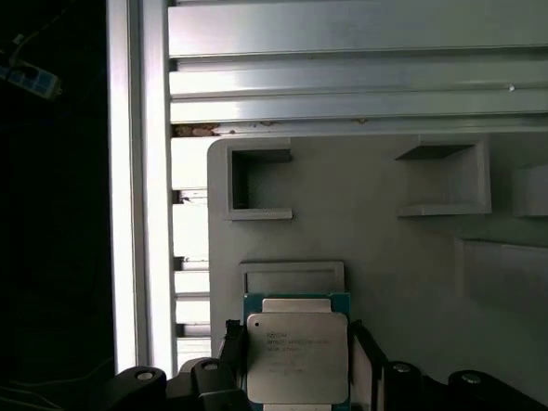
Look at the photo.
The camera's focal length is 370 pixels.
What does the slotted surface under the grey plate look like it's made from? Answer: It looks like it's made of metal, probably aluminium.
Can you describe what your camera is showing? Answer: Your black gripper is at the bottom of the view with a computer processor between its jaws, above a grey plate with raised holders that lies on a slotted metal surface.
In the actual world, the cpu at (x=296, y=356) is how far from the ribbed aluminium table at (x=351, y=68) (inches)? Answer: 6.5
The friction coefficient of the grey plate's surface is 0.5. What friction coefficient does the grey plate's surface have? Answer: It is 0.5.
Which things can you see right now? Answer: I can see a processor, black gripper parts, a grey plate with raised holders, a slotted metal surface and some thin cables in the dark area to the left.
